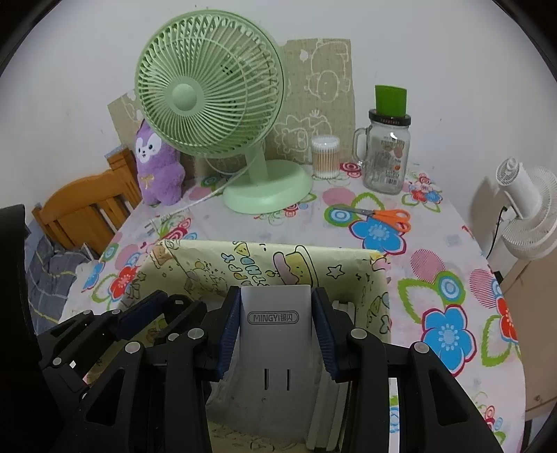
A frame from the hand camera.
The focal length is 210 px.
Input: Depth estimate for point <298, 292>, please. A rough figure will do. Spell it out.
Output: Eleven centimetres.
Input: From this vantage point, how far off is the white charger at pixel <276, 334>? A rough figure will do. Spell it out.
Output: Ten centimetres.
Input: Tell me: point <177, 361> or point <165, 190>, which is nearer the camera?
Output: Point <177, 361>.
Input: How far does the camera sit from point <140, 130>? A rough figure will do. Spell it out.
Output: Thirty-seven centimetres.
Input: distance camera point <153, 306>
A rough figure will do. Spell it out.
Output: Fourteen centimetres.
